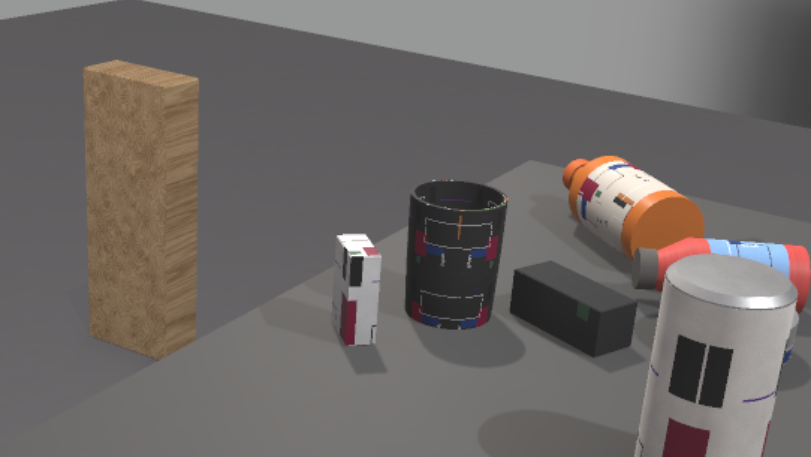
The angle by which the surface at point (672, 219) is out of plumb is 0 degrees.
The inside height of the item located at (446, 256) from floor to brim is 8.4 centimeters.
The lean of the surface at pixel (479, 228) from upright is 1 degree.
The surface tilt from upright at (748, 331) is 0 degrees.
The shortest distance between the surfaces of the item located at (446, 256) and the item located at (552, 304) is 1.2 centimeters.
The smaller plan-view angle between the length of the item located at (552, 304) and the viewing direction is 40 degrees.
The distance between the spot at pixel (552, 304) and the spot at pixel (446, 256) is 8.1 centimeters.
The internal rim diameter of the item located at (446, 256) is 6.0 centimeters.
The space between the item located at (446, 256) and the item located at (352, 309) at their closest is 3.3 centimeters.
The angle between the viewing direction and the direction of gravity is 70 degrees.
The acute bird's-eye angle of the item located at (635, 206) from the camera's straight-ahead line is 21 degrees.
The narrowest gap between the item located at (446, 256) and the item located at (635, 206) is 13.3 centimeters.
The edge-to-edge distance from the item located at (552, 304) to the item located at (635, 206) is 9.2 centimeters.
